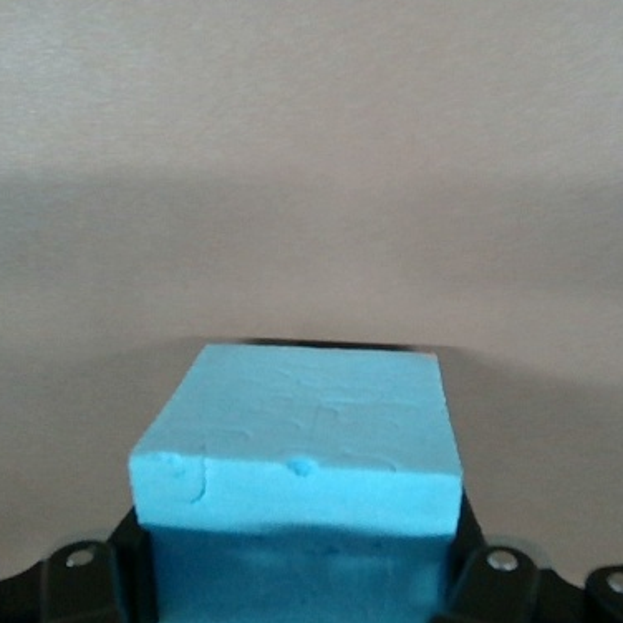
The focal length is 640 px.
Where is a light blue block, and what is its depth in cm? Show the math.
Pixel: (299, 473)
Edge pixels: (136, 504), (459, 504)
Apparent size = 459 − 136 = 323 px
Physical size ≈ 5.9 cm
Depth = focal length × physical size ÷ apparent size = 640 × 5.9 ÷ 323 = 11.7 cm
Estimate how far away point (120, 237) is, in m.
0.18
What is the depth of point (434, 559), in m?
0.12
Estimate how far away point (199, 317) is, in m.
0.18
